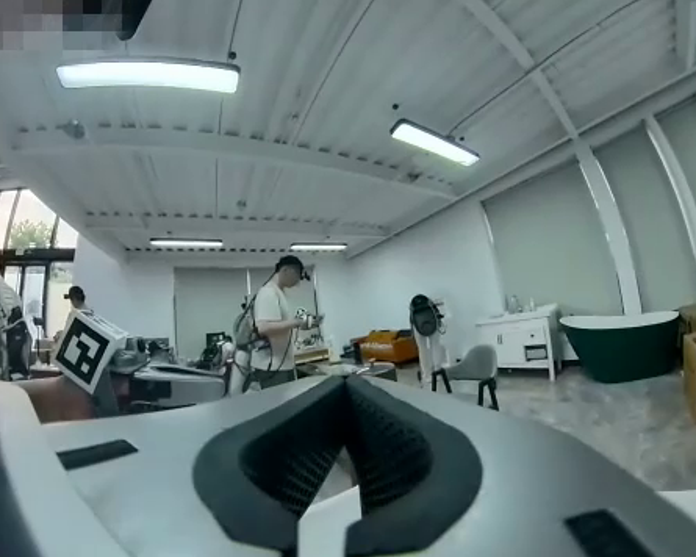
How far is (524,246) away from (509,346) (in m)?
1.463

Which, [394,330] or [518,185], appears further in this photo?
[394,330]

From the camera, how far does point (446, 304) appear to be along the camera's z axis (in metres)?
4.129

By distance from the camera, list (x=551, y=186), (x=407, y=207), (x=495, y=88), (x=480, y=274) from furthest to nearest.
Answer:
(x=407, y=207), (x=480, y=274), (x=551, y=186), (x=495, y=88)

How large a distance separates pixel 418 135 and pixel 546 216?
2.329 metres

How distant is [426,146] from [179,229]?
12.496ft

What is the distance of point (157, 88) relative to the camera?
3.946 feet

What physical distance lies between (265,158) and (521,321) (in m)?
3.470

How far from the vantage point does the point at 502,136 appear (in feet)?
7.722

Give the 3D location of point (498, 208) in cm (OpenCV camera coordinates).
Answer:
(238.5, -107.1, 328.7)

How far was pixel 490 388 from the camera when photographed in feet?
4.440

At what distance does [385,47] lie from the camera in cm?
127.4

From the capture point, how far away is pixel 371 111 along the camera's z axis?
1938 millimetres

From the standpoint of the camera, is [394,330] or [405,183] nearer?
[405,183]

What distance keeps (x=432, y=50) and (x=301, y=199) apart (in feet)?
8.811

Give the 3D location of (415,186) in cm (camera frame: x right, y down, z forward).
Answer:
(94.1, -126.6, 307.8)

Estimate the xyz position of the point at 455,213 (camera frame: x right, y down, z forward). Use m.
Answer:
(1.913, -1.128, 3.872)

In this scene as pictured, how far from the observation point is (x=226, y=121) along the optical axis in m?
1.757

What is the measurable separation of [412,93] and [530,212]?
8.064 ft

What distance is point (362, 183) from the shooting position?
10.841 feet

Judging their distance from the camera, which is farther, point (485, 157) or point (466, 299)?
point (466, 299)

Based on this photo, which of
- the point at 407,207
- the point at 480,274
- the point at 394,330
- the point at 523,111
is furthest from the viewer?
the point at 394,330

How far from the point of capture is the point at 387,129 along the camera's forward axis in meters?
2.191
